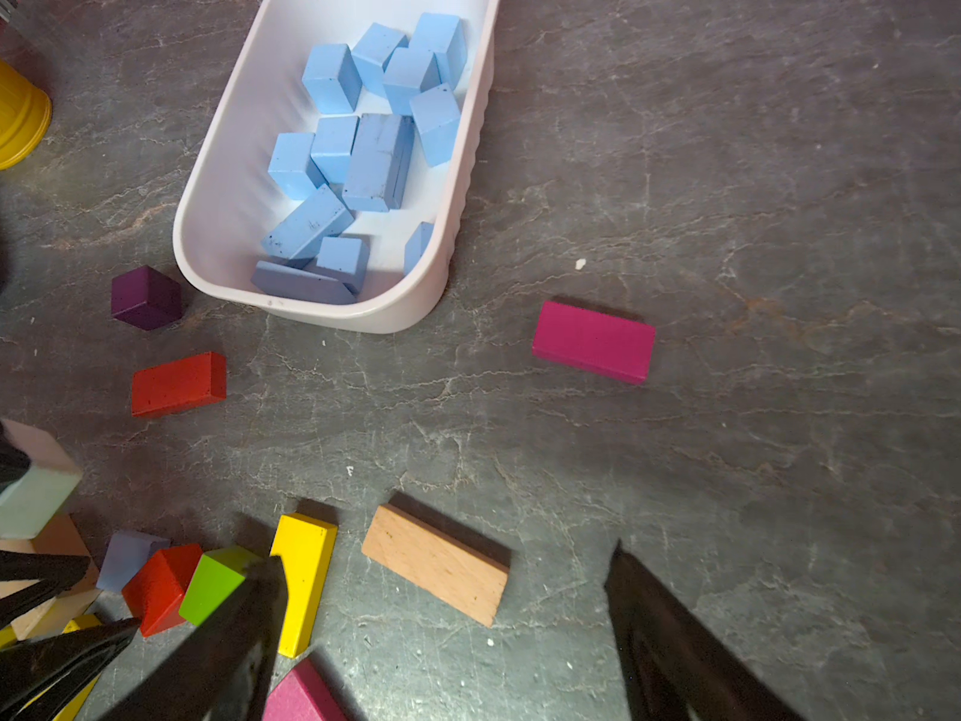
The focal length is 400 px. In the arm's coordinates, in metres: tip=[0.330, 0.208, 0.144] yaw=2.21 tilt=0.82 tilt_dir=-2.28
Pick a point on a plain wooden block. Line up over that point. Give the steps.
Plain wooden block: at (431, 559)
Spot straight below the gripper: (500, 538)
Gap right in the image: about -0.034 m
Gap up in the image: about -0.009 m
Image right, in the arm's axes = (cos(yaw), sin(yaw)) = (cos(2.21), sin(2.21)) = (-0.597, 0.803)
Image up, in the arm's axes = (-sin(yaw), cos(yaw)) = (-0.803, -0.597)
Move = gap right * image right + gap up * image up = -0.034 * (-0.597, 0.803) + (-0.009) * (-0.803, -0.597) = (0.028, -0.022) m
New position = tip + move = (0.330, 0.208) + (0.028, -0.022) = (0.358, 0.186) m
Length of the move = sqrt(0.028^2 + (-0.022)^2) = 0.036 m
Lined up before the move (within 0.02 m)? 0.036 >= 0.02, so no
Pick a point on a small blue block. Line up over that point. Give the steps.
Small blue block: at (331, 154)
Spot straight below the gripper: (500, 538)
Gap right in the image: about -0.101 m
Gap up in the image: about 0.222 m
Image right, in the arm's axes = (cos(yaw), sin(yaw)) = (cos(2.21), sin(2.21)) = (-0.597, 0.803)
Image up, in the arm's axes = (-sin(yaw), cos(yaw)) = (-0.803, -0.597)
Move = gap right * image right + gap up * image up = -0.101 * (-0.597, 0.803) + 0.222 * (-0.803, -0.597) = (-0.118, -0.214) m
New position = tip + move = (0.330, 0.208) + (-0.118, -0.214) = (0.212, -0.006) m
Length of the move = sqrt((-0.118)^2 + (-0.214)^2) = 0.244 m
Lined up before the move (within 0.02 m)? 0.244 >= 0.02, so no
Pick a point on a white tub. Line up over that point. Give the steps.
White tub: at (230, 208)
Spot straight below the gripper: (500, 538)
Gap right in the image: about -0.164 m
Gap up in the image: about 0.185 m
Image right, in the arm's axes = (cos(yaw), sin(yaw)) = (cos(2.21), sin(2.21)) = (-0.597, 0.803)
Image up, in the arm's axes = (-sin(yaw), cos(yaw)) = (-0.803, -0.597)
Move = gap right * image right + gap up * image up = -0.164 * (-0.597, 0.803) + 0.185 * (-0.803, -0.597) = (-0.051, -0.242) m
New position = tip + move = (0.330, 0.208) + (-0.051, -0.242) = (0.279, -0.034) m
Length of the move = sqrt((-0.051)^2 + (-0.242)^2) = 0.247 m
Lined up before the move (within 0.02 m)? 0.247 >= 0.02, so no
